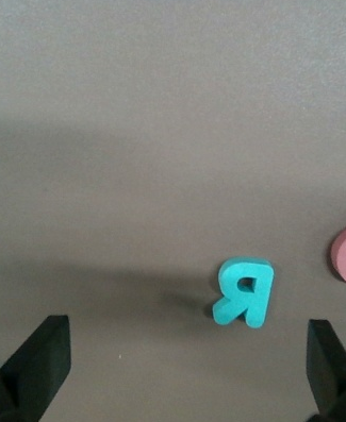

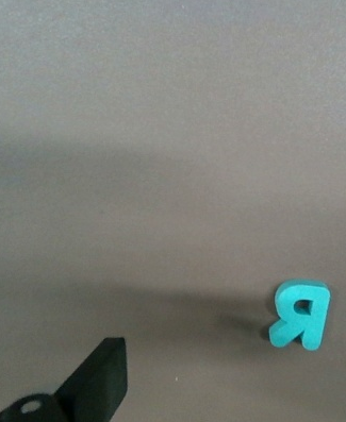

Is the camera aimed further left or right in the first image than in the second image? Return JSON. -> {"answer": "right"}
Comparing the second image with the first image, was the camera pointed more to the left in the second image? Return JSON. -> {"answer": "yes"}
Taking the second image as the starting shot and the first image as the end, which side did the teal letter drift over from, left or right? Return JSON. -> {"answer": "right"}
